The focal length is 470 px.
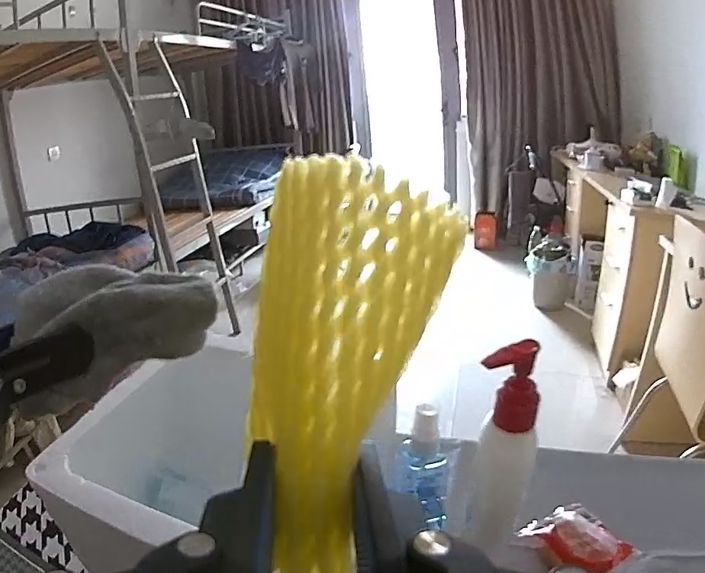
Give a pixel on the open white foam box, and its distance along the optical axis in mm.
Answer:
(128,465), 251 mm

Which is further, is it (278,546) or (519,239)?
(519,239)

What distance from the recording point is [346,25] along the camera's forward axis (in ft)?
10.205

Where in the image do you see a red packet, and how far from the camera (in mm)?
(578, 537), 280 mm

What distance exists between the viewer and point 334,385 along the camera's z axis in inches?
3.71

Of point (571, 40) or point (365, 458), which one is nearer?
point (365, 458)

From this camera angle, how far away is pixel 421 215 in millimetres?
109

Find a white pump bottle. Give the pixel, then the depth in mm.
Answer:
(510, 449), 234 mm

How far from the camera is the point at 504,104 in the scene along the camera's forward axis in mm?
3011

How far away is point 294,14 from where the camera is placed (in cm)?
307.6

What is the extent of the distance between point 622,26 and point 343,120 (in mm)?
2164

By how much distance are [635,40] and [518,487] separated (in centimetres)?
310.9

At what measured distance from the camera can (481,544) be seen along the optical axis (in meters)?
0.250

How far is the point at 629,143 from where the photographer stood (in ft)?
8.652

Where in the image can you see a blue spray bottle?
(422,465)

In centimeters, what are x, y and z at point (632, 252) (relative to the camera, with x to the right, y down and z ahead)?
(95.3, -13.6, 138.2)

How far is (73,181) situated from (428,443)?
273.9 cm

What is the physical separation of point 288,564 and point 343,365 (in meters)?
0.046

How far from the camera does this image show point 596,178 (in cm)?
190.0

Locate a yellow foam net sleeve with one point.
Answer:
[349, 304]

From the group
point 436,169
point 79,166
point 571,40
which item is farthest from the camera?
point 436,169

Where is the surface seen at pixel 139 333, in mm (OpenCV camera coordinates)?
(-75, 15, 152)
